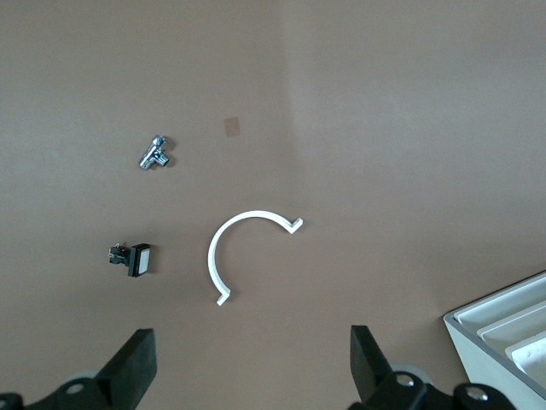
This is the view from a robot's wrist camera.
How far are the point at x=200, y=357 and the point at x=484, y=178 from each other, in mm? 579 mm.
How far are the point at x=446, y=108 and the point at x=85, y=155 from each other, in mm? 601 mm.
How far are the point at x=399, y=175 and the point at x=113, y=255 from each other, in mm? 492 mm.
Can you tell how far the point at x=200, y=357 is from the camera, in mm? 579 mm.
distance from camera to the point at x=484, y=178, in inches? 21.9 in.
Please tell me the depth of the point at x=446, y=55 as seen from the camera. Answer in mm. 535 mm.
